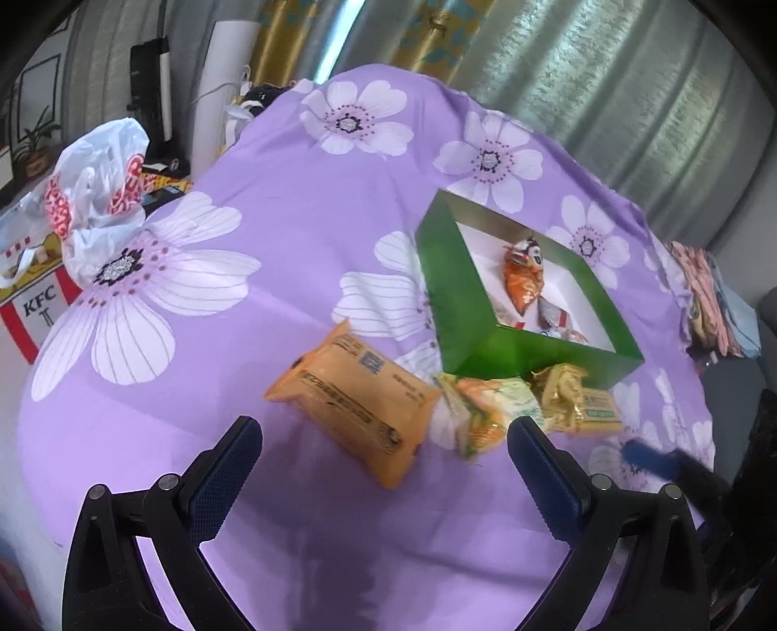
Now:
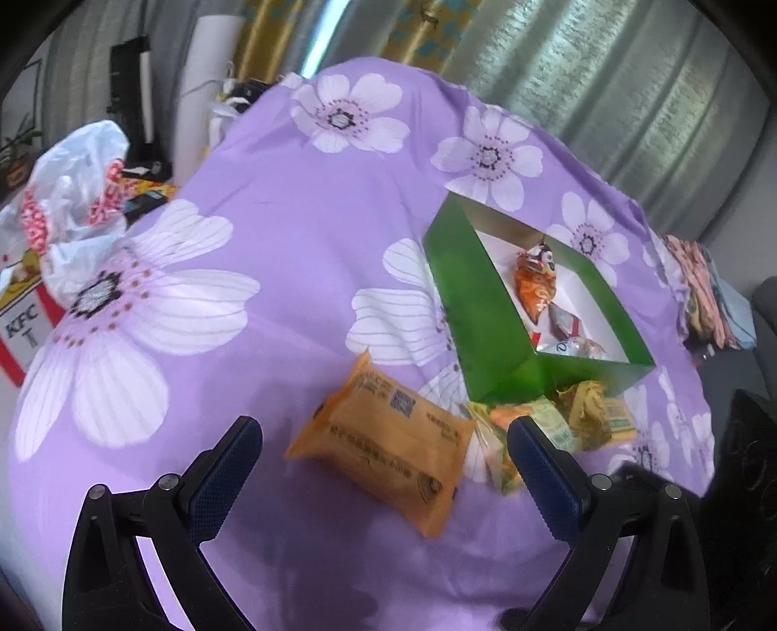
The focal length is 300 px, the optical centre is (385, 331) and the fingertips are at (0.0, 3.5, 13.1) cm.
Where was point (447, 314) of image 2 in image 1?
[430, 299]
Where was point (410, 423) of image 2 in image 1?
[376, 380]
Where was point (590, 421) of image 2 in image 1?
[564, 403]
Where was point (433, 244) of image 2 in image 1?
[423, 237]
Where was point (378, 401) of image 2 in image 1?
[348, 358]
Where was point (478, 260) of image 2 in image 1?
[457, 248]
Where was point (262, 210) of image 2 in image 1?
[269, 204]
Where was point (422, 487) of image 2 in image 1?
[382, 436]
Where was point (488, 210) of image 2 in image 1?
[483, 209]
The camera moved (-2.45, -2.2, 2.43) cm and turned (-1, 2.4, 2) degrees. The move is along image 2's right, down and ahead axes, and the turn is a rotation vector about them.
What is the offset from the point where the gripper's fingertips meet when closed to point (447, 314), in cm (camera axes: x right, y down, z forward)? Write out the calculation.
Same point in image 1: (430, 299)
Lens distortion: small
Corrected for the turn = (430, 299) rotated by (1, -2.4, -2) degrees = (416, 293)
Shift in x = 416 - 447 = -31 px
Pixels from centre = 416 - 385 = 31 px
Depth = (focal length * move right - pixels from centre * move ahead) / shift = (300 * (-2.45) - 31 * 2.43) / (-31) = (-735 - 75.33) / (-31) = -810.33 / (-31) = 26.1 cm
Right of the camera = (x - centre x) * depth / focal length = (447 - 385) * 26.1 / 300 = 5.4 cm
Down from the camera = (y - centre y) * depth / focal length = (314 - 331) * 26.1 / 300 = -1.5 cm
Offset = (right, down, depth) - fingertips = (5.4, -1.5, 26.1) - (0.0, 3.5, 13.1) = (5.4, -5.0, 13.0) cm
Would closing now pinch that exact spot? no
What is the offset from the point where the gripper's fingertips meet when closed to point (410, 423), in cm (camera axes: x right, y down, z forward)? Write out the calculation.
Same point in image 1: (376, 380)
Lens distortion: small
Corrected for the turn = (376, 380) rotated by (1, -2.4, -2) degrees = (365, 375)
Shift in y = 375 - 423 = -48 px
Pixels from centre = 375 - 331 = 44 px
Depth = (focal length * move down - pixels from centre * move ahead) / shift = (300 * (-2.2) - 44 * 2.43) / (-48) = (-660 - 106.92) / (-48) = -766.92 / (-48) = 16.0 cm
Right of the camera ≈ 1.4 cm
Down from the camera ≈ 5.1 cm
Offset = (right, down, depth) - fingertips = (1.4, 5.1, 16.0) - (0.0, 3.5, 13.1) = (1.4, 1.6, 2.9) cm
Would closing now pinch that exact spot? no
